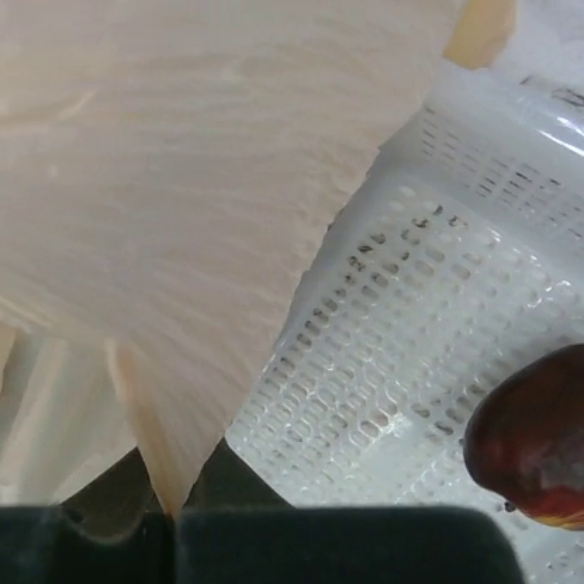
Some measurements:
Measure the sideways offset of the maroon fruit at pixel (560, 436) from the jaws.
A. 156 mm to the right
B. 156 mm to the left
A
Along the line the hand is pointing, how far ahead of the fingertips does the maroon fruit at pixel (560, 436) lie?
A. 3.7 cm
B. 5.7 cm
A
